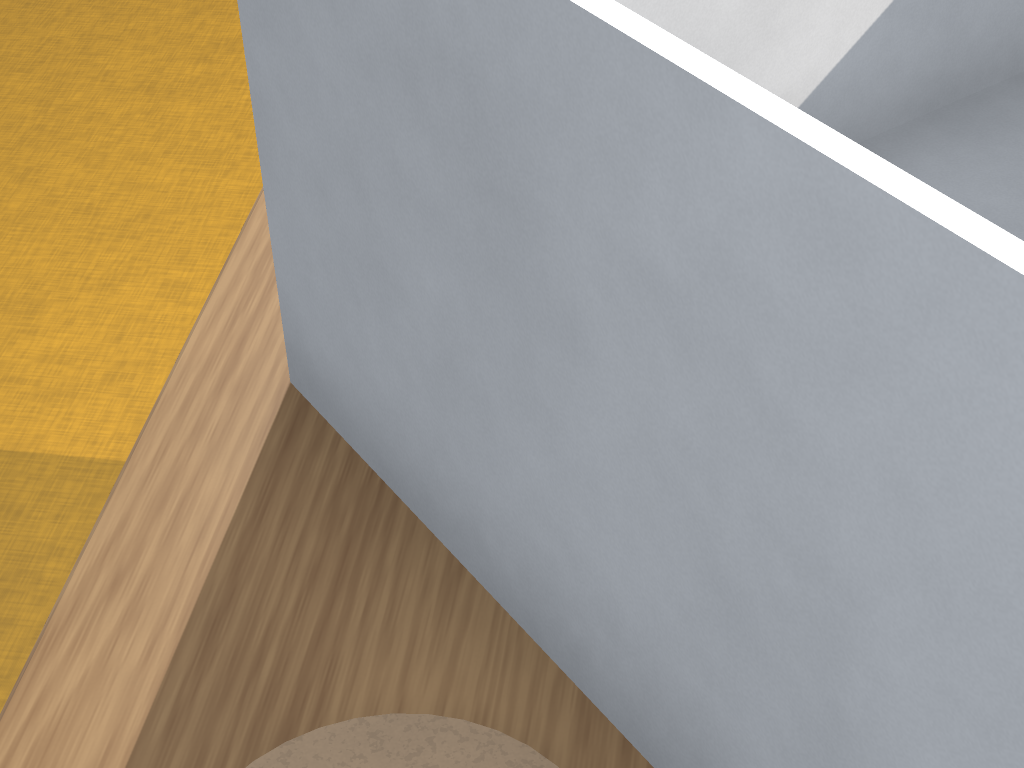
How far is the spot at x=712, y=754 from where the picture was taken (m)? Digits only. 0.323
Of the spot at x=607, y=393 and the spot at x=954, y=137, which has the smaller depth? spot at x=607, y=393
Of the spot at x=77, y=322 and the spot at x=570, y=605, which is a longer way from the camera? spot at x=77, y=322
